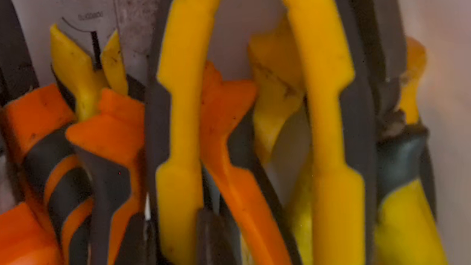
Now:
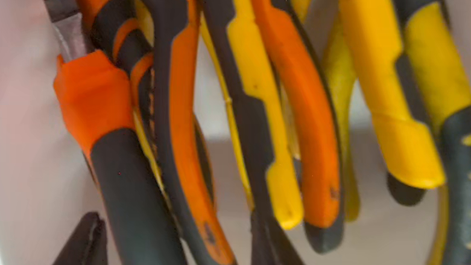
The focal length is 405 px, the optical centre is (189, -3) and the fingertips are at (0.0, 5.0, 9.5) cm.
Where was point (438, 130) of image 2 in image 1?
out of view
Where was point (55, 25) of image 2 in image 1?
out of view
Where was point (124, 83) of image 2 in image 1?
[51, 249]
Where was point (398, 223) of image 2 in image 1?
out of view
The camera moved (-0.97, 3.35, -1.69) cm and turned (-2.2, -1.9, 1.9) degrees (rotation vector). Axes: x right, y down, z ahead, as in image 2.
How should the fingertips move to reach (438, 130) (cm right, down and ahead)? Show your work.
Match in image 1: out of view, so can't triangulate
Depth by eye: about 11.0 cm
Right of the camera: about 6.8 cm
Down from the camera: about 3.4 cm
Offset = (right, down, depth) - fingertips = (6.8, 3.4, 11.0) - (0.0, 5.0, 9.5) = (6.8, -1.6, 1.5) cm
Is that point where the fingertips would close? no
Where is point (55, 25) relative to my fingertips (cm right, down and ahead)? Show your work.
Match in image 1: out of view, so can't triangulate
Depth by eye: about 13.0 cm
Right of the camera = (x - centre x) * depth / focal length = (55 - 189) * 13.0 / 405 = -4.3 cm
Down from the camera = (y - centre y) * depth / focal length = (25 - (-3)) * 13.0 / 405 = 0.9 cm
Offset = (right, down, depth) - fingertips = (-4.3, 0.9, 13.0) - (0.0, 5.0, 9.5) = (-4.3, -4.1, 3.5) cm
Is that point where the fingertips would close? no
